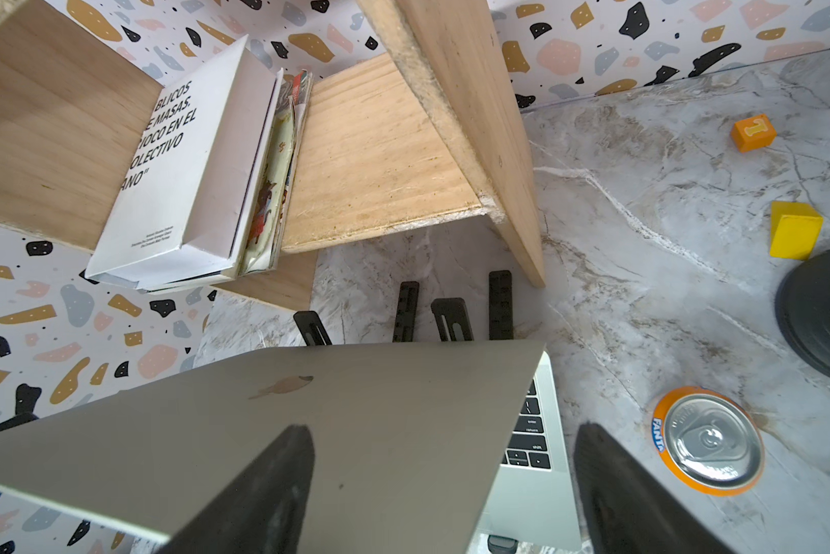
the black folding stand @ x=405, y=312 horizontal side vs hand: Left
